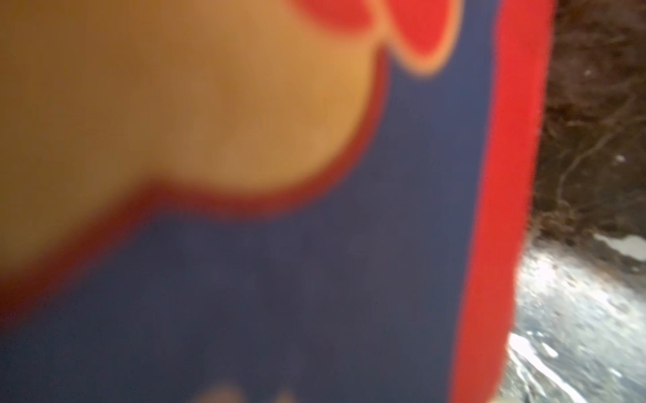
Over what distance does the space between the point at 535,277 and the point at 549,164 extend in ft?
0.16

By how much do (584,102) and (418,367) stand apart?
0.10 meters

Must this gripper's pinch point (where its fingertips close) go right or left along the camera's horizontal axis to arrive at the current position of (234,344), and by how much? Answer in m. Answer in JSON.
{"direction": "left", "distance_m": 0.018}

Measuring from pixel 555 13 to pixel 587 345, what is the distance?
4.91 inches

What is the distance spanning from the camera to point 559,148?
3.51 inches

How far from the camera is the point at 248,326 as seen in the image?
0.05m

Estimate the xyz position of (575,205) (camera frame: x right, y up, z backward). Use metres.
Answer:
(0.099, -0.002, -0.089)

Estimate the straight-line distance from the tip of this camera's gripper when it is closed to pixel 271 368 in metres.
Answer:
0.05

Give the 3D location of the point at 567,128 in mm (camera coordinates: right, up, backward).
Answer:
(93, 26, -86)

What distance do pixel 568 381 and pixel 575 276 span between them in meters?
0.05

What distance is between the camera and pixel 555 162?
9.1 cm

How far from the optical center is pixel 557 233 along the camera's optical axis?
0.312 ft

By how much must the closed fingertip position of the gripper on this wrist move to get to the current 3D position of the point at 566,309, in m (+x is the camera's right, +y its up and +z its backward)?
(0.107, 0.006, -0.004)

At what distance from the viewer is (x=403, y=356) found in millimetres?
64

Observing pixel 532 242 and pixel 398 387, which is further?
pixel 532 242

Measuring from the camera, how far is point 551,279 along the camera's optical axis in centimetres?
10.0

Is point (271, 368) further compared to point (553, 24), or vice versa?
point (553, 24)

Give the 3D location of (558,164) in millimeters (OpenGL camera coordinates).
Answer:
(94, 13, -90)

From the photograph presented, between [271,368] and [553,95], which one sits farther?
[553,95]

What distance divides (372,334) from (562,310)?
10.0 centimetres

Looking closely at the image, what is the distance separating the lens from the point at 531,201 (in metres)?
0.10

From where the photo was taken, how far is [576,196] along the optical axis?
0.288 ft

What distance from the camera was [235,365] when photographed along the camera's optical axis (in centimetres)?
4.8
